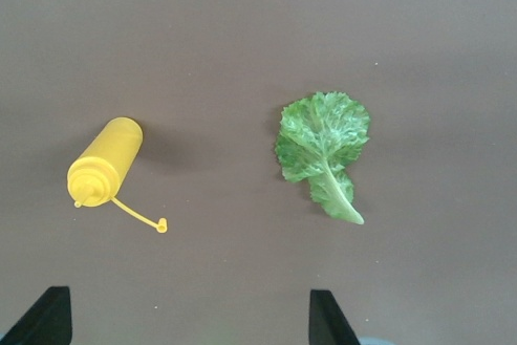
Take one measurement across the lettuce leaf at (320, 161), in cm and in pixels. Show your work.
Real size ≈ 13.7 cm
Edge pixels: (318, 202), (325, 93)
Apparent size = √((325 − 318)² + (202 − 93)²) = 109 px
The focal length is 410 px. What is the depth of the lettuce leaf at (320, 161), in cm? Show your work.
Depth = focal length × real size / apparent size = 410 × 13.7 / 109 = 51.5 cm
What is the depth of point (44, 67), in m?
0.465
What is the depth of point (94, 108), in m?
0.484
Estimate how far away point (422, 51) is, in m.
0.468
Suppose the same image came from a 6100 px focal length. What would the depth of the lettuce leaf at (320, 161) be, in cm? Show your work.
Depth = focal length × real size / apparent size = 6100 × 13.7 / 109 = 766.7 cm
